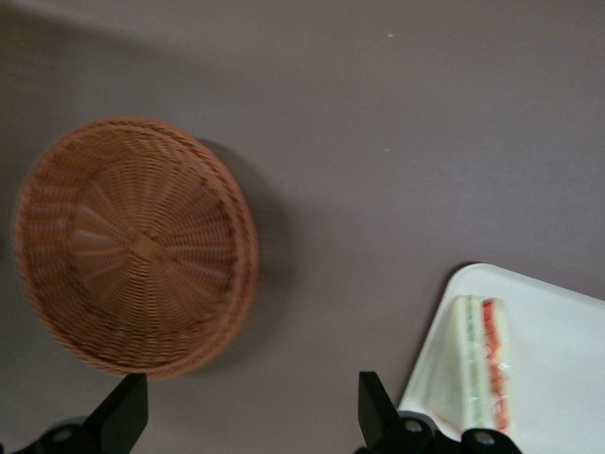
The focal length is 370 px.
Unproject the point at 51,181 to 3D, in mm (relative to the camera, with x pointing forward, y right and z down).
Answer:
(417, -291, -58)

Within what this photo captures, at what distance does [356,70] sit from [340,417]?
0.406 m

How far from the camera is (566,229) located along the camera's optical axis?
38.6 cm

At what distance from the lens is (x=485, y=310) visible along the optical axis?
400 millimetres

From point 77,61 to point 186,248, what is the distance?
0.882 ft

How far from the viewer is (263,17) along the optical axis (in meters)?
0.410

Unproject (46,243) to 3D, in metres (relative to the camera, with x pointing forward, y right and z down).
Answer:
(0.441, -0.313, 0.014)

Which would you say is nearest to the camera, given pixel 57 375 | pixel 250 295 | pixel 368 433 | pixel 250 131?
pixel 368 433

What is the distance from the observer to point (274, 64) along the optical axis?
414 millimetres

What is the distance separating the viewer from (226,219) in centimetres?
42.4

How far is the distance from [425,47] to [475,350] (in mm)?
333

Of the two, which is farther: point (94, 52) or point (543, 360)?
point (94, 52)

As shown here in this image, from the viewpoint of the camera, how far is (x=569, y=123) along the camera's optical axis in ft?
1.233

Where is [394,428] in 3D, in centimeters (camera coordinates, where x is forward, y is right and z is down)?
(10.1, 2.5, 5.5)

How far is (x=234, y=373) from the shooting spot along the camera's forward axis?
45.8 cm

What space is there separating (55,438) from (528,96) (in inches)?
17.92

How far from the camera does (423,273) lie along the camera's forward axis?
1.356ft

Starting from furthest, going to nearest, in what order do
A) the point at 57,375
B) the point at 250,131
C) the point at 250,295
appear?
the point at 57,375, the point at 250,131, the point at 250,295

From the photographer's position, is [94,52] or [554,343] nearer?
[554,343]

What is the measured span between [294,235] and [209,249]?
10.2 centimetres

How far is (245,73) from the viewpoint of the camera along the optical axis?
1.376ft

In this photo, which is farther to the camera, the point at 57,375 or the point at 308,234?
the point at 57,375

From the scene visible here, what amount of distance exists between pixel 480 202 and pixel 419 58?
0.555 ft
